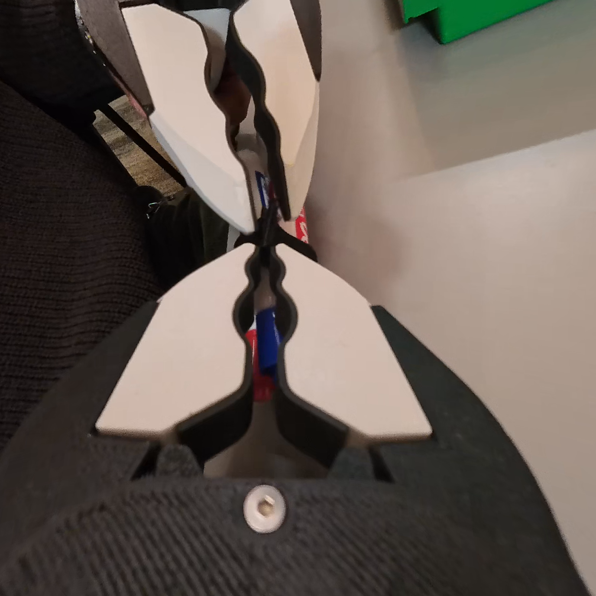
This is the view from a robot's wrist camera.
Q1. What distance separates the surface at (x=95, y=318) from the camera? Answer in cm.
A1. About 19.7 centimetres.

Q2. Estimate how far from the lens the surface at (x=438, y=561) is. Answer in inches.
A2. 2.0 inches, roughly.

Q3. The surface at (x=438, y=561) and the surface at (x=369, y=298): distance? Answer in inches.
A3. Roughly 4.7 inches in a straight line.

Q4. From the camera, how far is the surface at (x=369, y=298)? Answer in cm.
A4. Roughly 16.5 centimetres.

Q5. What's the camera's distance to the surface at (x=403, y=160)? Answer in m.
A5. The camera is 0.184 metres from the surface at (x=403, y=160).

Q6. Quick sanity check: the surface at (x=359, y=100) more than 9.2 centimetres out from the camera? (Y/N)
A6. Y

